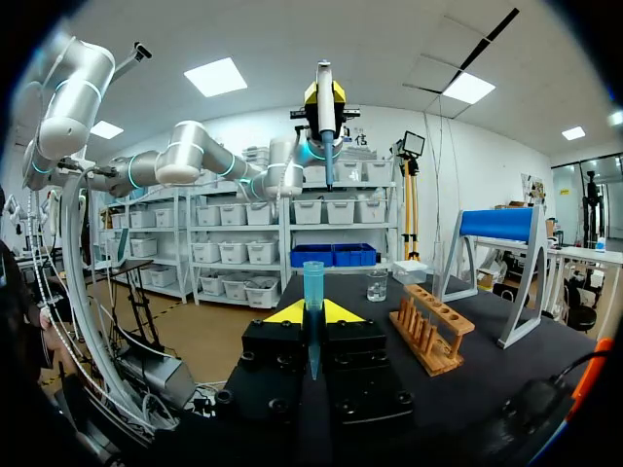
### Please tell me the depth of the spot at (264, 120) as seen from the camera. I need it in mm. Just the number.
2554

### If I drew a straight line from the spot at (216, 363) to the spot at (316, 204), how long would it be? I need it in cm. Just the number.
164

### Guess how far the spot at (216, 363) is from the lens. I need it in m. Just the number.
1.12

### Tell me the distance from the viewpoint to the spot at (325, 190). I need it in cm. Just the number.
233

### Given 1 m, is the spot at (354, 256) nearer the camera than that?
Nope

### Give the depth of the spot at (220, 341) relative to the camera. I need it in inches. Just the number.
56

